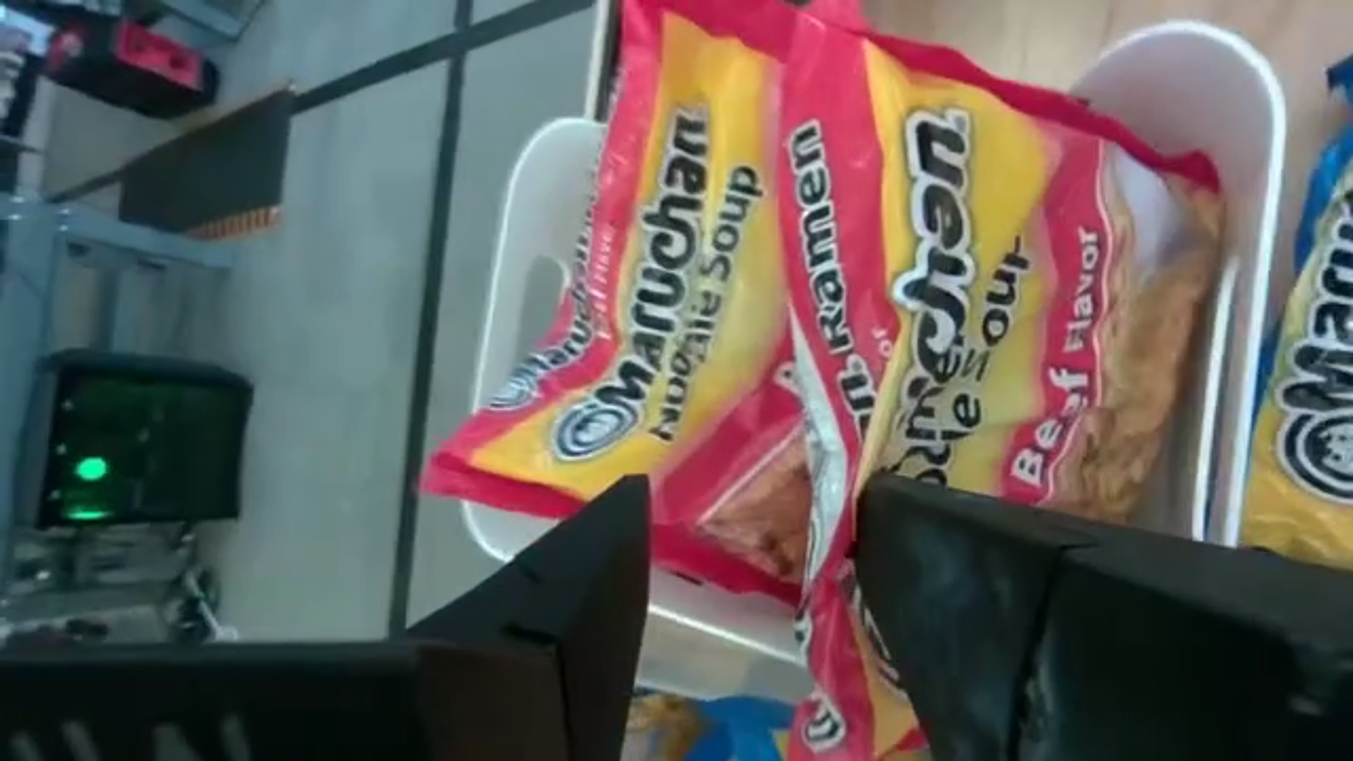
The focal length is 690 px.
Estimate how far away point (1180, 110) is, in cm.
13.3
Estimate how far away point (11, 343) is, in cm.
192.4
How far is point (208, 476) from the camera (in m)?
2.158
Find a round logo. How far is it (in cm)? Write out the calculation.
Pixel: (1318, 434)
Endpoints: (1316, 415), (1316, 491)
Size in the image = 491 − 415 = 76 px
True size ≈ 1.6 cm
Depth = focal length × true size / size in the image = 690 × 1.6 / 76 = 14.5 cm
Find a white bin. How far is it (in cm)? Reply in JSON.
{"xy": [1180, 81], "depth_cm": 13.1}
